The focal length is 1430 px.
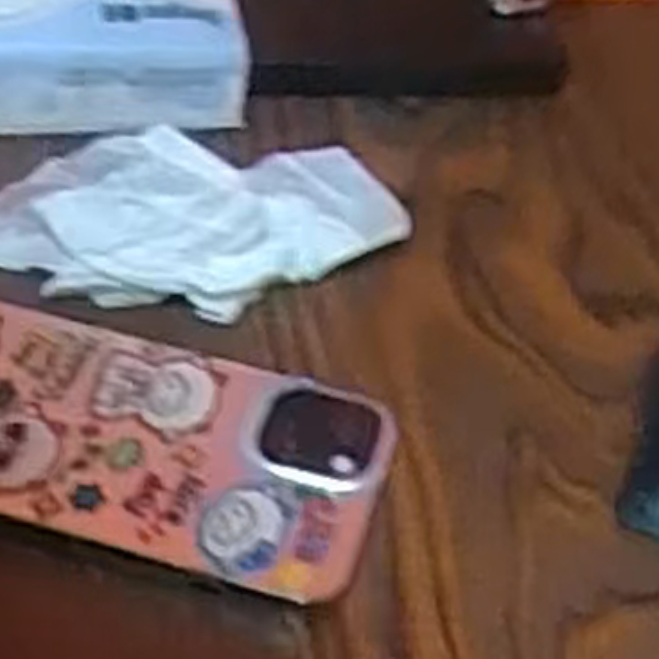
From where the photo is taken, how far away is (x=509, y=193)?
0.458 meters

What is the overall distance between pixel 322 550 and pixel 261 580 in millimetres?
17

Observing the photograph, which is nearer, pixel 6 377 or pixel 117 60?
pixel 6 377

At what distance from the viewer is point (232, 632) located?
330 mm

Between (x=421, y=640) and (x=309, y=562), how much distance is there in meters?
0.031

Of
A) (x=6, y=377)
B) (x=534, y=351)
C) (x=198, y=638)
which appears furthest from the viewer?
(x=534, y=351)

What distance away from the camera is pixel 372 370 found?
38.7 centimetres

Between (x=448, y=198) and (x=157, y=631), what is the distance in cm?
18.7

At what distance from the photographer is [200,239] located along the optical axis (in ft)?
1.309

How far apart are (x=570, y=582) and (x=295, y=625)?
0.228ft

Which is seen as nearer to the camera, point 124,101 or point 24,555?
point 24,555

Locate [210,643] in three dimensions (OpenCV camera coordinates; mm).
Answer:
(-27, 73, 327)

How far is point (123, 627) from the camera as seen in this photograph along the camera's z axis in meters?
0.331

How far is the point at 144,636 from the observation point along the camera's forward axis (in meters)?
0.329

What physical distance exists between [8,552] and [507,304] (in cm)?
16.8

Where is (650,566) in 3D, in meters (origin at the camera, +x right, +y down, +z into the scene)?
(0.078, 0.058, 0.359)

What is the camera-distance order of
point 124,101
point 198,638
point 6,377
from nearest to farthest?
1. point 198,638
2. point 6,377
3. point 124,101

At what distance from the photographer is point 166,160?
39.9cm

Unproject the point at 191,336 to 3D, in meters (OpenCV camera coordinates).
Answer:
(-0.038, 0.002, 0.394)

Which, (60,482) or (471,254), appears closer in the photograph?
(60,482)

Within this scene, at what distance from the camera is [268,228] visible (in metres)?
0.407

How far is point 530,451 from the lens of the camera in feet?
1.251

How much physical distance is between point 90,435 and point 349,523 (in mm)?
69
